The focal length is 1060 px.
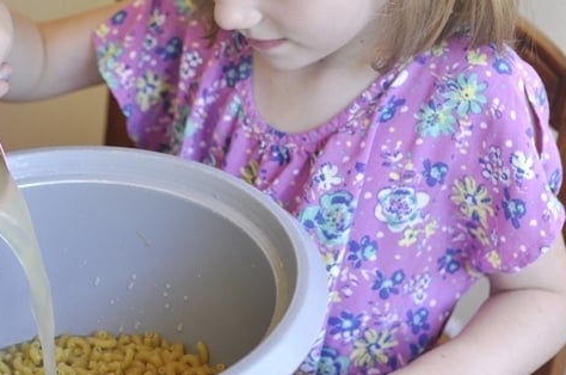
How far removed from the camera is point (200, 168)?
783mm

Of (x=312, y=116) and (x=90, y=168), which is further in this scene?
(x=312, y=116)

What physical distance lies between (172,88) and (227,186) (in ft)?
1.09

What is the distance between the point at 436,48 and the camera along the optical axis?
91cm

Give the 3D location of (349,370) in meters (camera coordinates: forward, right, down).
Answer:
(0.99, 0.06, 0.17)

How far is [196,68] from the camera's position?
1.03 m

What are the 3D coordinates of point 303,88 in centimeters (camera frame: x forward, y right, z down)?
(96, 2, -9)

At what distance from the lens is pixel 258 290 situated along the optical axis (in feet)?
2.43

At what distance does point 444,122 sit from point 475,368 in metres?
0.21

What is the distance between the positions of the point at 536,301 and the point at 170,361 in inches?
12.5

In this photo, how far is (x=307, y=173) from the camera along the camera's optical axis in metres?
0.95

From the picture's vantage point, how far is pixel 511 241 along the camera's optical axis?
0.89m

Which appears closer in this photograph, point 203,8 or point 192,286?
point 192,286

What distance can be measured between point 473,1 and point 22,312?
446 mm

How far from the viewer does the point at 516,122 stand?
88 cm

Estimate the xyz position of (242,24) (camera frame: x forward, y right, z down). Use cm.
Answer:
(83, -3, -13)

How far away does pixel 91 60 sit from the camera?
111 cm

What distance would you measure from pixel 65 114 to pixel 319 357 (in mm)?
901

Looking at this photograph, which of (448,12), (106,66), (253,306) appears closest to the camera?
(253,306)

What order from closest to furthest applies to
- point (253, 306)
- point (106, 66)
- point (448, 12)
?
point (253, 306) < point (448, 12) < point (106, 66)

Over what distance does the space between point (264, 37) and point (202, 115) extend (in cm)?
17

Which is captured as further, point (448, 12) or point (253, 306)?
point (448, 12)

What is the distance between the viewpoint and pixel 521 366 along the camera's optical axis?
2.86 feet
